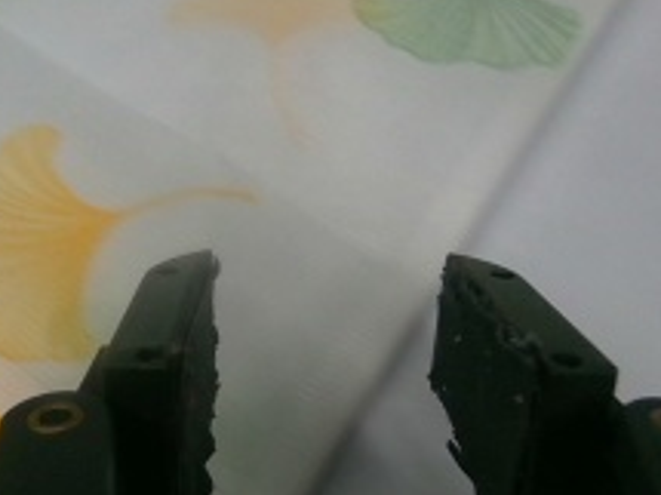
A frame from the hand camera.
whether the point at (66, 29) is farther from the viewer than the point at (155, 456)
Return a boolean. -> true
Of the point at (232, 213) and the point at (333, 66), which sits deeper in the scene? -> point at (333, 66)
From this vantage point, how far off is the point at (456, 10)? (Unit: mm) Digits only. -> 183
